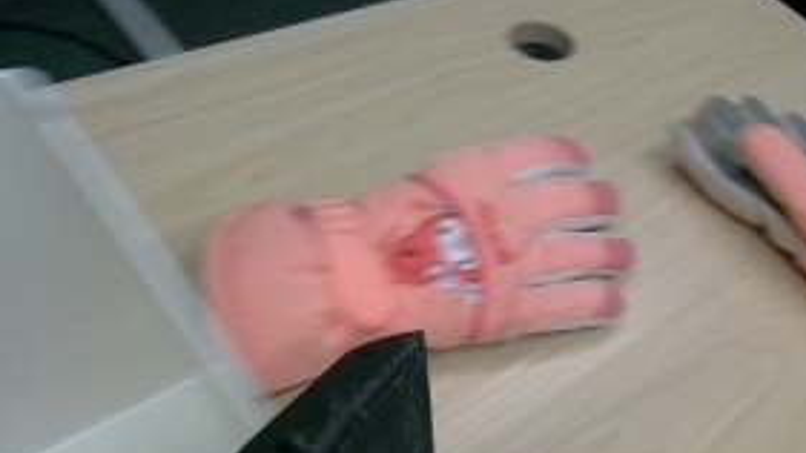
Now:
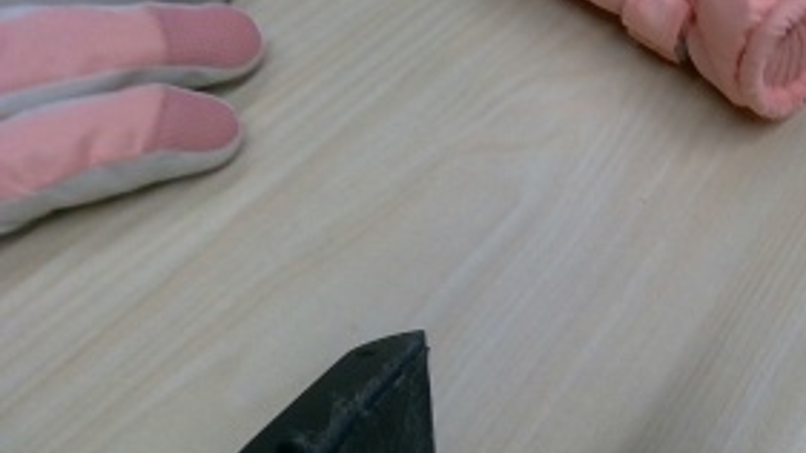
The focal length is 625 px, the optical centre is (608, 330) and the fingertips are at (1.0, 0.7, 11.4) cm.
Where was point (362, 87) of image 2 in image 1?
[678, 293]
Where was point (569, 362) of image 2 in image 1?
out of view
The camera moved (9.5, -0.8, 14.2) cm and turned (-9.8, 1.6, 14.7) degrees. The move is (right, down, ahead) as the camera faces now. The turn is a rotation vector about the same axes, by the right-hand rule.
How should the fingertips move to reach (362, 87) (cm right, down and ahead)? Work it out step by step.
In image 1: (678, 293)
Lens distortion: small
With the camera's turn undone = (678, 293) rotated by (9.8, -1.6, -14.7) degrees = (636, 170)
Disparity in x = 636 − 362 = 274 px
Pixels from centre = 636 − 608 = 28 px
Depth = (focal length × move right − pixels from centre × move ahead) / disparity = (625 × 9.5 − 28 × 14.2) / 274 = (5937.5 − 397.6) / 274 = 5539.9 / 274 = 20.2 cm
Right of the camera = (x − centre x) × depth / focal length = (362 − 608) × 20.2 / 625 = -8.0 cm
Down from the camera = (y − centre y) × depth / focal length = (87 − 330) × 20.2 / 625 = -7.9 cm
From the fingertips = (right, down, depth) − fingertips = (-8.0, -7.9, 20.2) − (1.0, 0.7, 11.4) = (-9.0, -8.6, 8.8) cm
Is that point where the fingertips would close? no
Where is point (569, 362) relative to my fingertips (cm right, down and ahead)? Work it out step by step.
In image 1: out of view, so can't triangulate
Depth ≈ 16.7 cm
Right of the camera = (x − centre x) × depth / focal length = (569 − 608) × 16.7 / 625 = -1.0 cm
Down from the camera = (y − centre y) × depth / focal length = (362 − 330) × 16.7 / 625 = 0.9 cm
From the fingertips = (right, down, depth) − fingertips = (-1.0, 0.9, 16.7) − (1.0, 0.7, 11.4) = (-2.0, 0.2, 5.3) cm
Is that point where the fingertips would close? no
